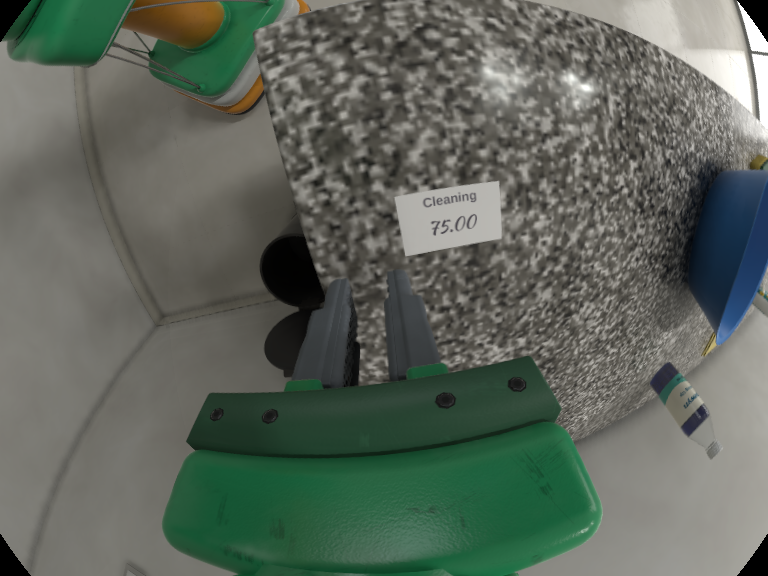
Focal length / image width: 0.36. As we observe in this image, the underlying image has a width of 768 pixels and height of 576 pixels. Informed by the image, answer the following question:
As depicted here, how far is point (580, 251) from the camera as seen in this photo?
18.2 centimetres

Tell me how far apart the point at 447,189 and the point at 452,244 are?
37 mm

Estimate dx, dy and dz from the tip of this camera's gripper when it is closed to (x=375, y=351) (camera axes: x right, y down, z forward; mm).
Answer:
(0, 47, 66)

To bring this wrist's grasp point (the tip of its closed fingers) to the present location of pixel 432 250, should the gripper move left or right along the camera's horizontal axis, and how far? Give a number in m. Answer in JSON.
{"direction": "right", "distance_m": 0.039}

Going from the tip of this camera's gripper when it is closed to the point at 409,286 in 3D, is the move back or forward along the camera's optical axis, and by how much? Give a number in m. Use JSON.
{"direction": "back", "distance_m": 0.024}

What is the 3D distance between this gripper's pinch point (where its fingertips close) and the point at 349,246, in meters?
0.040

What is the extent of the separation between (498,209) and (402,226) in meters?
0.065

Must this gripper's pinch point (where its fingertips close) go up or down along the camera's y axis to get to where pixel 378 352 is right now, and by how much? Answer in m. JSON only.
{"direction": "down", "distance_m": 0.048}

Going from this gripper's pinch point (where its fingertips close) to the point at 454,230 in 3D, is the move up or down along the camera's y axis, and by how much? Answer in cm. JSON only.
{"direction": "up", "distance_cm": 4.2}

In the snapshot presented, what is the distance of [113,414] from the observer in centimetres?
62.3

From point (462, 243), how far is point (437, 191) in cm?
3.9

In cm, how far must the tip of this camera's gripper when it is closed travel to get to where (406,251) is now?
4.2

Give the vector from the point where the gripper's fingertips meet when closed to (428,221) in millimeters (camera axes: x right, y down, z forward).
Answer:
(35, -46, 14)

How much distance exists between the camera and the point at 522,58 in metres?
0.113

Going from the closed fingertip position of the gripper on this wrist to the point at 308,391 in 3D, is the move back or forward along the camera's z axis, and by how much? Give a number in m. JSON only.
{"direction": "back", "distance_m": 0.087}

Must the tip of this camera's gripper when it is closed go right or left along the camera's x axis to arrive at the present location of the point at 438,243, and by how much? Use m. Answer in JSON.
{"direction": "right", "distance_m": 0.042}

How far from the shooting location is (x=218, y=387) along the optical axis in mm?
723

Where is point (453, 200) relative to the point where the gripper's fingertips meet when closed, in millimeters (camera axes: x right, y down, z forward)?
(50, -59, 7)

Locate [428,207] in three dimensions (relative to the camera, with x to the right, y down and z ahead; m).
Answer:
(0.027, -0.049, 0.162)

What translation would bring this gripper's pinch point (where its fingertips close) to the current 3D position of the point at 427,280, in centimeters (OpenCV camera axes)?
(3.7, -1.0, 3.5)
